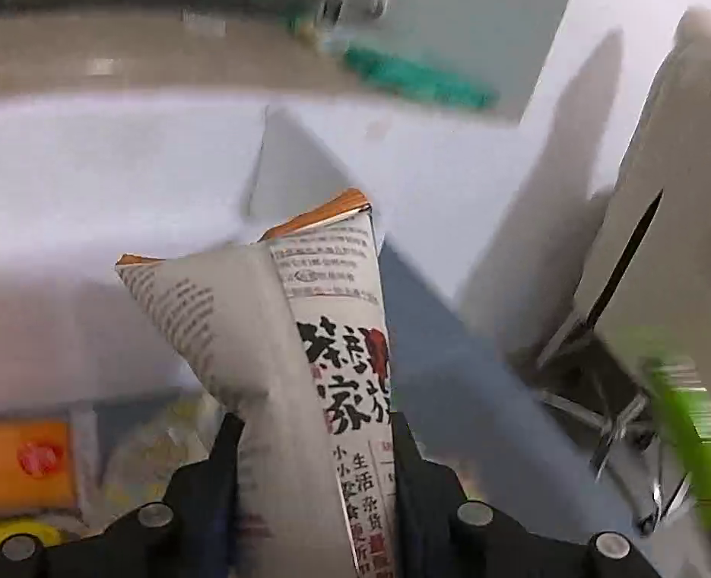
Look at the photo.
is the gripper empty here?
No, there's a printed bag between its fingers.
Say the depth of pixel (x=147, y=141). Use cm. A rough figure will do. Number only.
36
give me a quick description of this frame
A black gripper holds a pale snack bag printed with Chinese characters, with a blue-grey surface, some colourful packets and a chair behind it.
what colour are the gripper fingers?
Black.
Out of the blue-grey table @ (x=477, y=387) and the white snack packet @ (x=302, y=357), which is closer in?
white snack packet
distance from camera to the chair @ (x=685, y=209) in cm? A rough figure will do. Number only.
55
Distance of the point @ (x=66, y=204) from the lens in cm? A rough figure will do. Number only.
35
